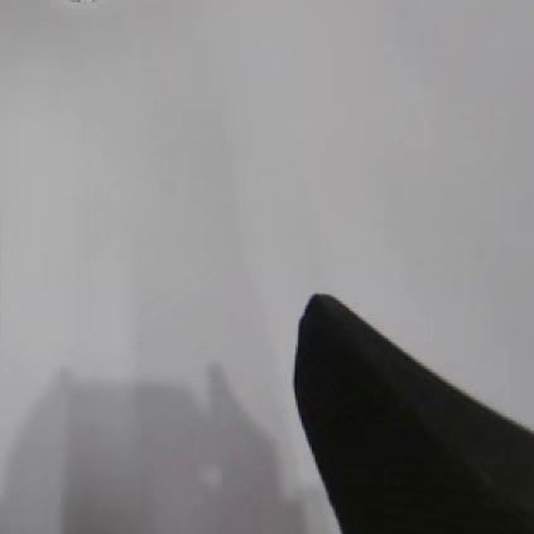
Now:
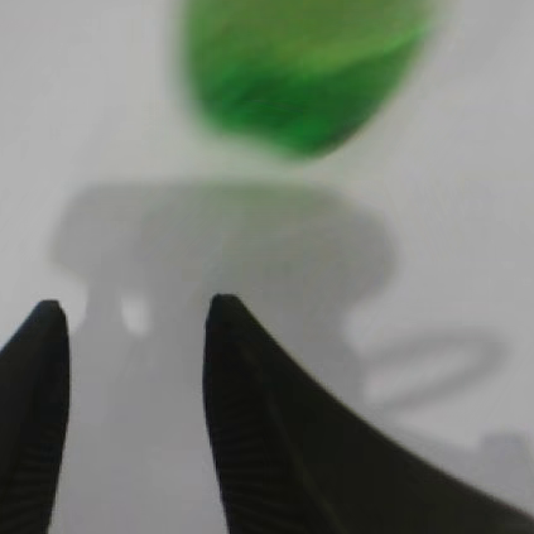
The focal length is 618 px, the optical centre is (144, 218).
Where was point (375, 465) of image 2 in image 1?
on the gripper
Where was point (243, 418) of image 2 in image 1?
on the gripper
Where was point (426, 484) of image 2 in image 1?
on the gripper
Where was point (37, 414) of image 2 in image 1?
on the gripper
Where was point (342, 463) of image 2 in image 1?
on the gripper
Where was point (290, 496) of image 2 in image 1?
on the gripper
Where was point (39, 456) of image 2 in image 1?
on the gripper
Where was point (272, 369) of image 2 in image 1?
on the gripper
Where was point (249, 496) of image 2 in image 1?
on the gripper
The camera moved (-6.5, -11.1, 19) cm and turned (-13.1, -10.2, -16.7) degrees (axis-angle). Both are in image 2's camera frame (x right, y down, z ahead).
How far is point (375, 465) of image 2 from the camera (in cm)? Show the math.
In image 1: it moves with the camera, so can't triangulate
Estimated depth ≈ 6.8 cm
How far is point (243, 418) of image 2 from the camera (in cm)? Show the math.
In image 1: it moves with the camera, so can't triangulate
Estimated depth ≈ 8.9 cm
